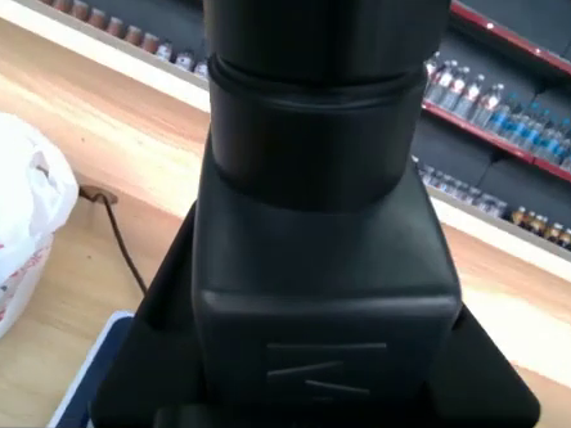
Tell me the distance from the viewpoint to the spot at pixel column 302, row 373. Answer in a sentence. In this image, the depth of the spot at pixel column 302, row 373 is roughly 65 mm.
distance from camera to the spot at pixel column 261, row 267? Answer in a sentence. In camera coordinates, the spot at pixel column 261, row 267 has a depth of 60 mm.
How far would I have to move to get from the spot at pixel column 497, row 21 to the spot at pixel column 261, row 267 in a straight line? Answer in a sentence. A string stretched from the spot at pixel column 497, row 21 to the spot at pixel column 261, row 267 would measure 2418 mm.
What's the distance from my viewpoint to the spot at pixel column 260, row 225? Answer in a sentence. Relative to the camera, the spot at pixel column 260, row 225 sits at a depth of 65 mm.
